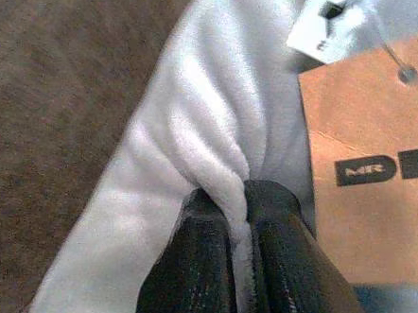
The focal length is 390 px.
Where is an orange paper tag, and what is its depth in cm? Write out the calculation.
Pixel: (406, 158)
Edge pixels: (400, 43), (400, 282)
Size in the image = 282 - 43 = 239 px
Actual size ≈ 5.2 cm
Depth = focal length × actual size / size in the image = 390 × 5.2 / 239 = 8.5 cm
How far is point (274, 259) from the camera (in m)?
0.068
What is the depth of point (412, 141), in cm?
8.3
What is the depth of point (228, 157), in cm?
9.3
